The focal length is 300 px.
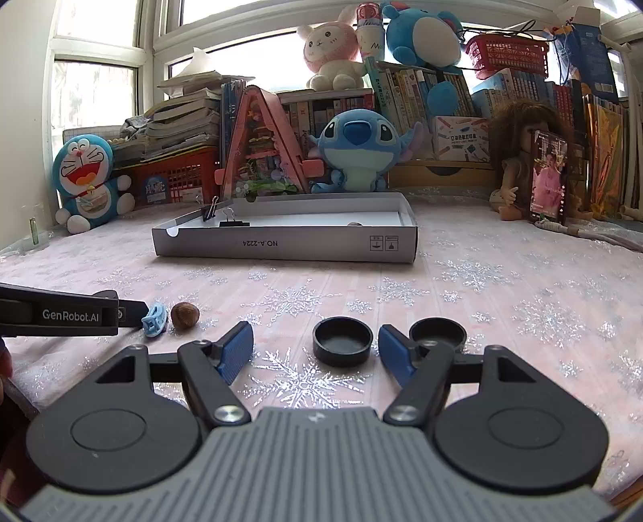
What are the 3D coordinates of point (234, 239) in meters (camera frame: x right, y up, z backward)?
(-0.088, 0.017, -0.303)

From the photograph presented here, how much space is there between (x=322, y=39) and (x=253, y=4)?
12.91 inches

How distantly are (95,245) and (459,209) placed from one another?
647 mm

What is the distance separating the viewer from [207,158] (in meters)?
0.633

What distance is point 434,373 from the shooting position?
74mm

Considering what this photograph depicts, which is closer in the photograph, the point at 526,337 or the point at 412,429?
the point at 412,429

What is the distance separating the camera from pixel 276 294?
23.2cm

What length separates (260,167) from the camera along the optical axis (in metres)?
0.551

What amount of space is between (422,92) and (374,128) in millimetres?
236

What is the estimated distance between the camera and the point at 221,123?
2.054 feet

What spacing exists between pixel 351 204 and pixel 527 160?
34.2 cm

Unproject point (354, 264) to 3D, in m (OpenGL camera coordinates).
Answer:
(0.034, -0.008, -0.282)

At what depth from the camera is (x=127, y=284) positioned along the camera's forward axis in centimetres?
26.1

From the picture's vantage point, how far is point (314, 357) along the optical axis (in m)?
0.160

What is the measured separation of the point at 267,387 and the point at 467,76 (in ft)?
2.667

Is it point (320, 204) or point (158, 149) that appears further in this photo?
point (158, 149)

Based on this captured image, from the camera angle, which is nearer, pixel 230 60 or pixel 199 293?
pixel 199 293

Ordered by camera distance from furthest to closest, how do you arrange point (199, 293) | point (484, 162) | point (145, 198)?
point (145, 198) → point (484, 162) → point (199, 293)

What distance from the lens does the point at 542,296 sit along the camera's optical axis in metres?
0.192

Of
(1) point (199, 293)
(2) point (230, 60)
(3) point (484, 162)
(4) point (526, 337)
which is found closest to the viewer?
(4) point (526, 337)

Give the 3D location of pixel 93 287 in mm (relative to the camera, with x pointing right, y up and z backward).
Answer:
(-243, -34, -255)

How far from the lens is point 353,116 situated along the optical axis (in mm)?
486

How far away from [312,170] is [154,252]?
0.324 metres
